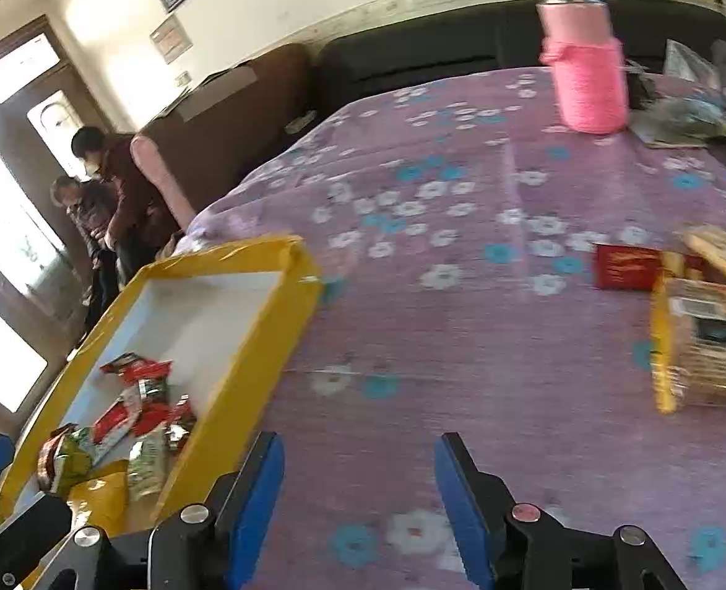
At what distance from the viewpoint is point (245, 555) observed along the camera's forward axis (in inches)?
2.55

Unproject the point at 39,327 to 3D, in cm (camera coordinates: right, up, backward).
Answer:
(-248.2, -15.4, -213.8)

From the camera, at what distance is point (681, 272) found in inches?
6.52

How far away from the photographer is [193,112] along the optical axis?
1209mm

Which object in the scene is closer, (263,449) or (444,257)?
(263,449)

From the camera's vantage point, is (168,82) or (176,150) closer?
(176,150)

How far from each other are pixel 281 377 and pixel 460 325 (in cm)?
11.6

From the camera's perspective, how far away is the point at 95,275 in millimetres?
2056

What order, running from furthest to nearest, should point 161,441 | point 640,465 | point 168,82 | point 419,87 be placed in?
point 168,82 → point 419,87 → point 161,441 → point 640,465

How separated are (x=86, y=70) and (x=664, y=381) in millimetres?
3758

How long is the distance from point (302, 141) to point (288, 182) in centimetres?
19.0

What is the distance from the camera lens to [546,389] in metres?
0.166

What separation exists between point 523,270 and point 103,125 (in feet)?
11.648

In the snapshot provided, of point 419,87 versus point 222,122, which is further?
point 222,122

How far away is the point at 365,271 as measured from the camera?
0.928ft

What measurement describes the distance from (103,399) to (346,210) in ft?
0.955

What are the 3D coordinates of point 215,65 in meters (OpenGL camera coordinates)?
(-0.882, 1.444, -1.919)

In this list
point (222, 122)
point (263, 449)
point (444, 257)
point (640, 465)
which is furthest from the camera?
point (222, 122)

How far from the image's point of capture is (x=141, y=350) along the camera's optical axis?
1.040 feet

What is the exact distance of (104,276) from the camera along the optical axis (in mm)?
2005

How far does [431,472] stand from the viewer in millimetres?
159

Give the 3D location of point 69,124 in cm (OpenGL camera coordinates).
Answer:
(-237.7, 150.9, -221.2)

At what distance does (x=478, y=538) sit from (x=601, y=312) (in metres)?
0.165
